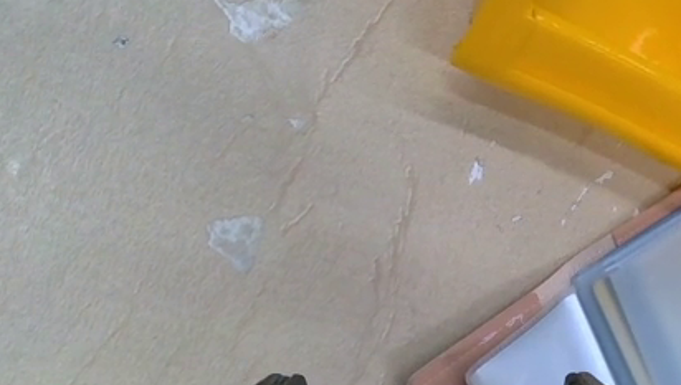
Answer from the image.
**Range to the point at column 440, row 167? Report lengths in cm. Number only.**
24.7

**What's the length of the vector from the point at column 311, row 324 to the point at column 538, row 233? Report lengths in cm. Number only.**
8.9

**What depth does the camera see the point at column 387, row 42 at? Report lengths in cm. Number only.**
24.6

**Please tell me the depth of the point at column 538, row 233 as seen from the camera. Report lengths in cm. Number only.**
25.5

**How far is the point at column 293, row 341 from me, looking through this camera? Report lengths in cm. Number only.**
23.2

